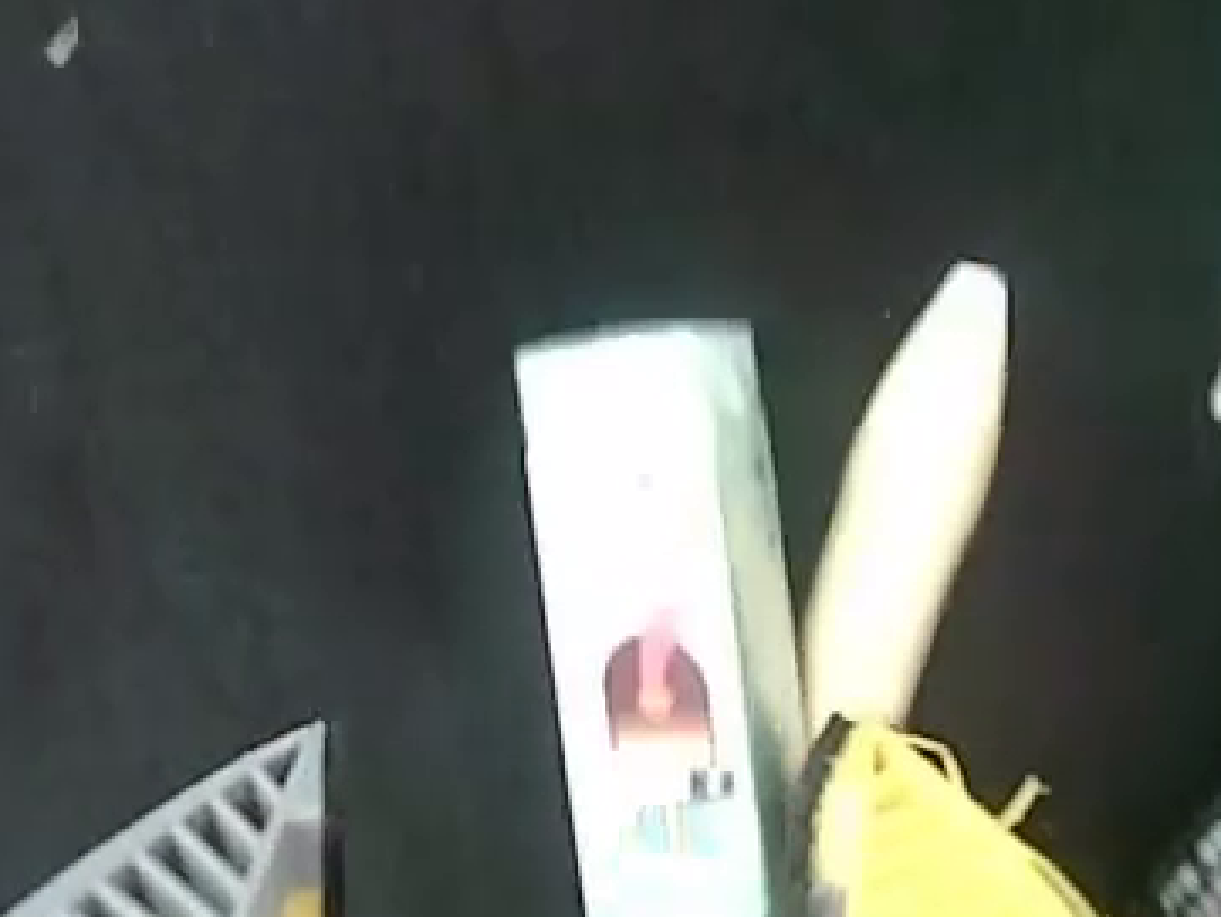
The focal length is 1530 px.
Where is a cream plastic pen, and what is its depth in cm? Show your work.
Location: (904, 465)
Endpoints: (847, 716), (977, 264)
Span in pixels = √((977 - 847)² + (716 - 264)²) = 470 px
True span ≈ 4.2 cm
Distance from the camera = focal length × true span / span in pixels = 1530 × 4.2 / 470 = 13.7 cm
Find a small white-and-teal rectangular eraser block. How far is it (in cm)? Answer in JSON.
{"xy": [654, 651], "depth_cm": 13.1}
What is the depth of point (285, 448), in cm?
14.0
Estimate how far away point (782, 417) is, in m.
0.139
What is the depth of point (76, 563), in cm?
14.3
